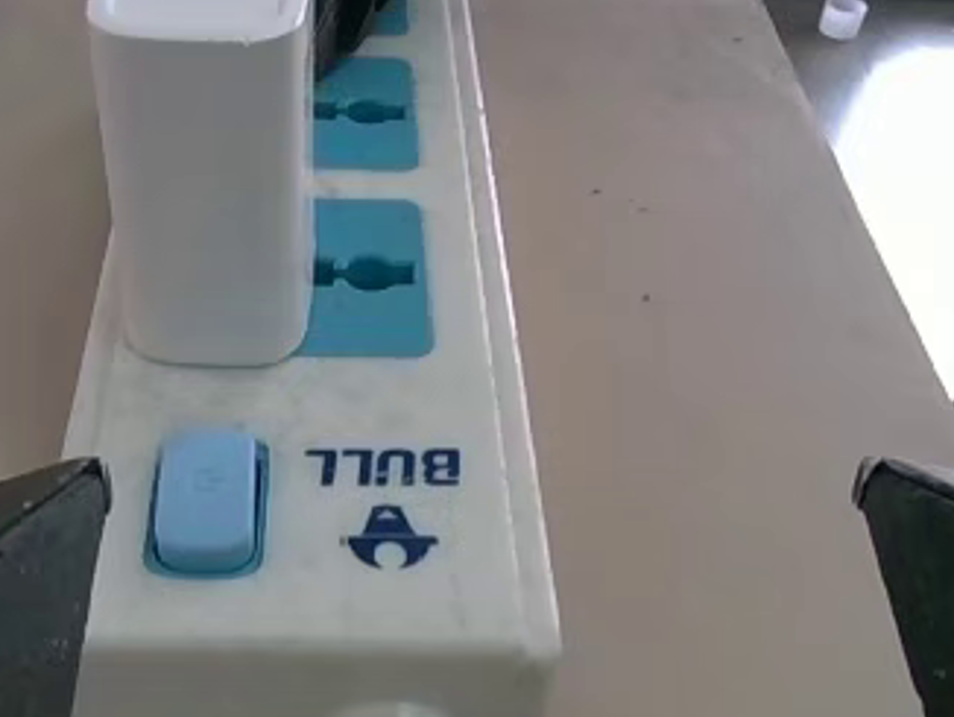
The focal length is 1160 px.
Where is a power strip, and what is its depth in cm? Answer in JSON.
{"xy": [387, 616], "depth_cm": 12.4}
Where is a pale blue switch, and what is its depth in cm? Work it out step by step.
Location: (206, 513)
Edges: (153, 503), (261, 503)
Size in the image = 261 − 153 = 108 px
Real size ≈ 1.2 cm
Depth = focal length × real size ÷ size in the image = 1160 × 1.2 ÷ 108 = 12.9 cm
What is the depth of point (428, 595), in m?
0.126
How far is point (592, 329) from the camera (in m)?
0.203
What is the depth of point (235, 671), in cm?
12.4
